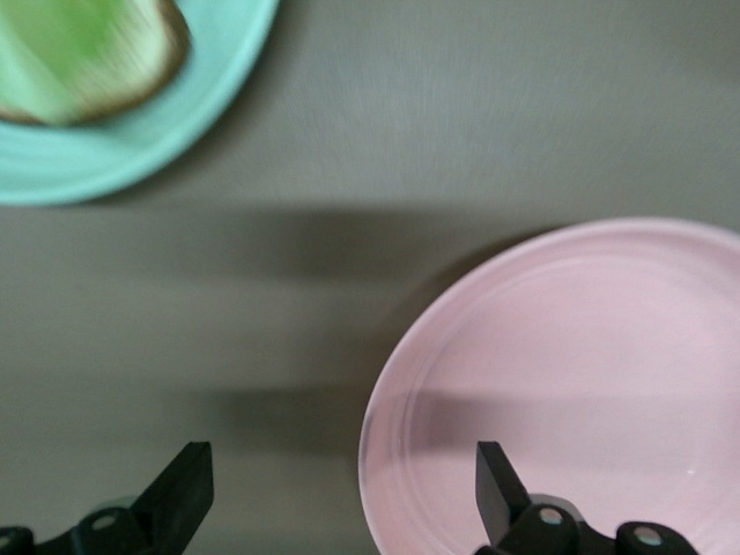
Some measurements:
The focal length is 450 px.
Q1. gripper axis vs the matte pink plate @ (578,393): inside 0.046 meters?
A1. No.

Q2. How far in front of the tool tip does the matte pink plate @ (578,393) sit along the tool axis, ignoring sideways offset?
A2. Approx. 3.1 centimeters.

